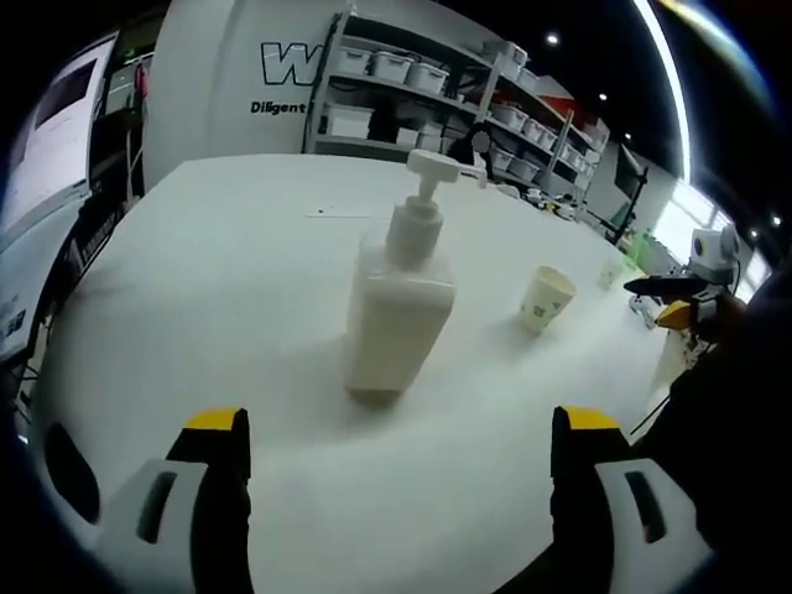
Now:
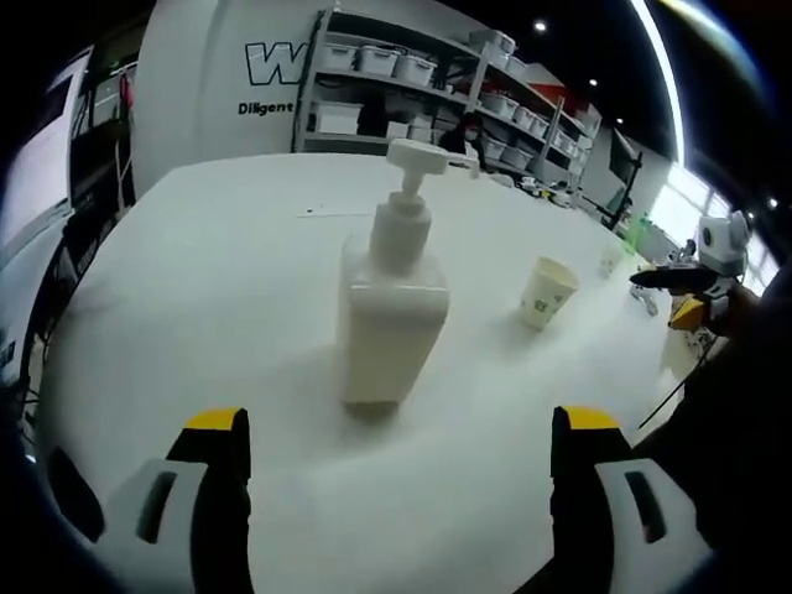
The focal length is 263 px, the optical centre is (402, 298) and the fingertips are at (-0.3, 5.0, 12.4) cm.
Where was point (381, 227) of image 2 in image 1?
[398, 226]
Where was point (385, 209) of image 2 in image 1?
[402, 211]
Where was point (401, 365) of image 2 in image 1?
[408, 354]
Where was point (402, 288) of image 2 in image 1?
[414, 282]
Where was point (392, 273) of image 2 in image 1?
[405, 267]
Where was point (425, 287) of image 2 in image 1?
[434, 282]
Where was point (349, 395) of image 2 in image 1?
[355, 381]
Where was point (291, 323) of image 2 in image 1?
[299, 316]
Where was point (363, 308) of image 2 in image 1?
[376, 297]
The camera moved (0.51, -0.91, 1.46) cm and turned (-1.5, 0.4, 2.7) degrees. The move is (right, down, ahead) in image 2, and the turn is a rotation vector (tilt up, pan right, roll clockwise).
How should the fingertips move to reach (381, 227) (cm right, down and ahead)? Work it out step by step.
Same point in image 1: (398, 226)
Lens distortion: too large to triangulate
Estimated depth ≈ 13.3 cm
Right of the camera = (x - centre x) × depth / focal length = (381 - 402) × 13.3 / 263 = -1.1 cm
Down from the camera = (y - centre y) × depth / focal length = (227 - 298) × 13.3 / 263 = -3.6 cm
Offset = (right, down, depth) - fingertips = (-1.1, -3.6, 13.3) - (-0.3, 5.0, 12.4) = (-0.8, -8.6, 0.9) cm
Would the fingertips close on that exact spot? no
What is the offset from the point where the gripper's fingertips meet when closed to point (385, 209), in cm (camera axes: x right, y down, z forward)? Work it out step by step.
Same point in image 1: (402, 211)
Lens distortion: small
With the camera's turn undone = (402, 211) rotated by (1.5, -0.4, -2.7) degrees = (396, 203)
Parallax in x = 396 - 385 = 11 px
Pixels from centre = 396 - 402 = -6 px
Depth = (focal length × move right - pixels from centre × move ahead) / parallax = (263 × 0.51 - (-6) × 1.46) / 11 = (134.13 - (-8.76)) / 11 = 142.89 / 11 = 13.0 cm
Right of the camera ≈ -0.9 cm
Down from the camera ≈ -4.6 cm
Offset = (right, down, depth) - fingertips = (-0.9, -4.6, 13.0) - (-0.3, 5.0, 12.4) = (-0.6, -9.6, 0.6) cm
Would the fingertips close on that exact spot? no
